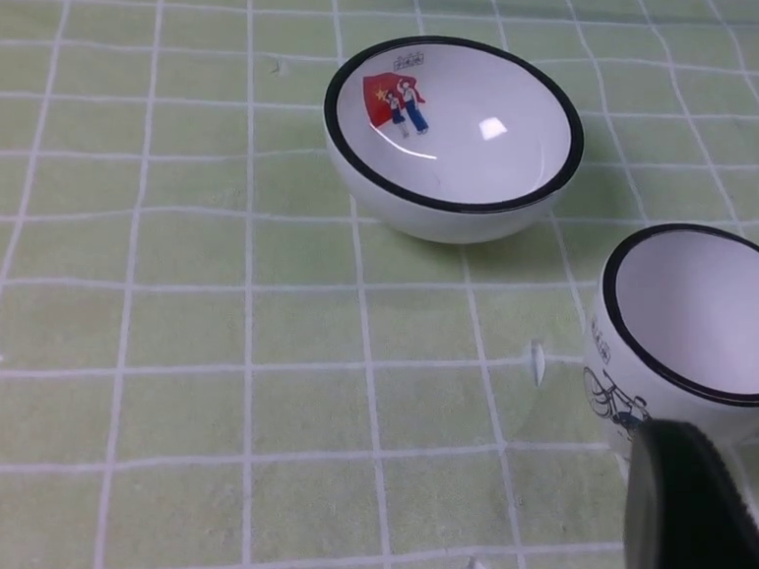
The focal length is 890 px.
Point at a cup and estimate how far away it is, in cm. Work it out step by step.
Pixel: (705, 346)
Edges: (684, 224), (718, 443)
Span in the image = √((718 − 684)² + (443 − 224)²) = 222 px
Real span ≈ 7.9 cm
Depth = focal length × real span ÷ span in the image = 890 × 7.9 ÷ 222 = 31.7 cm
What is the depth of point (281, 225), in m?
0.392
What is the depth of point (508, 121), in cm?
41.5
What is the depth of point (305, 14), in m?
0.491
